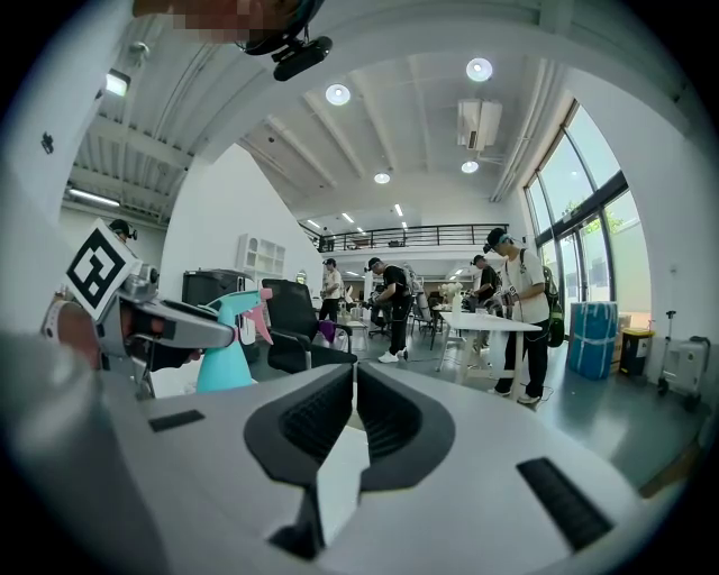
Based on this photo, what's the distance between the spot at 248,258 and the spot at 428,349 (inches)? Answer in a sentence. The direct distance between the spot at 248,258 and the spot at 428,349 works out to 137.6 inches.
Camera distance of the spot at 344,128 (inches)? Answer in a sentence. The camera sees the spot at 344,128 at a depth of 164.4 inches.
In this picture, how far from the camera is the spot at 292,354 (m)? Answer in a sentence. The spot at 292,354 sits 1.069 meters from the camera.
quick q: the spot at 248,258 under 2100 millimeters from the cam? no
